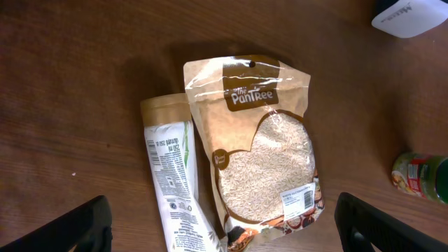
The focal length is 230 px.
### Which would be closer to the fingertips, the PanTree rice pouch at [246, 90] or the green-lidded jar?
The PanTree rice pouch

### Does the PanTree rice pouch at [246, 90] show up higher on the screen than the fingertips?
Yes

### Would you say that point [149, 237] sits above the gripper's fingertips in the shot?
No

